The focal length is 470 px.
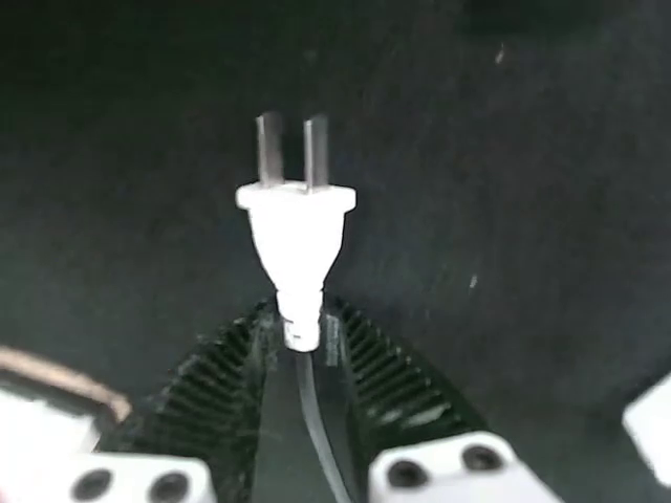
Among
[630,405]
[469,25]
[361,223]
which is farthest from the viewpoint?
[630,405]

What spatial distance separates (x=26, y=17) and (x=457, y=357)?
0.422 ft

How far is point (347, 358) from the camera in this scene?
0.340 feet

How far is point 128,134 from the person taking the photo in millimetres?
107

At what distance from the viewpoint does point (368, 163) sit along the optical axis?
106 mm

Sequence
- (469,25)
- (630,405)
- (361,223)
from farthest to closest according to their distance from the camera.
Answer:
(630,405)
(361,223)
(469,25)

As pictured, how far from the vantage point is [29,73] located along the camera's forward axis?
10.2cm

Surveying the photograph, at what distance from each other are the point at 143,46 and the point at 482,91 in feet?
0.230

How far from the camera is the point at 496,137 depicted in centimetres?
10.2

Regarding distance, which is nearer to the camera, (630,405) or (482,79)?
(482,79)

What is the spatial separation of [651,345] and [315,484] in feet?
0.361

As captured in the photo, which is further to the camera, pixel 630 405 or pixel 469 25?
pixel 630 405

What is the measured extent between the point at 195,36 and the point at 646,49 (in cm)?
8.8

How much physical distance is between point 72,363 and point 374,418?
10.0cm

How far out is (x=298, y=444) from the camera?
0.151 metres

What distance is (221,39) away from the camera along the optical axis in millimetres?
96

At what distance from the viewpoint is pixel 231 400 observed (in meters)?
0.093

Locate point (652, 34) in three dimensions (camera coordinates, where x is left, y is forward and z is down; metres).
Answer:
(-0.062, 0.090, -0.040)

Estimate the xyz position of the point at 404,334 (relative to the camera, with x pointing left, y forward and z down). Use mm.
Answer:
(-20, 129, 24)

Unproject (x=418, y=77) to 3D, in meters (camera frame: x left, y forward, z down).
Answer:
(-0.018, 0.097, -0.034)

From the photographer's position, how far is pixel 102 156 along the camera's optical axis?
110mm

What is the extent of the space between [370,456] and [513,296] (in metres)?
0.061

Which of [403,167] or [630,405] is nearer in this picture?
[403,167]
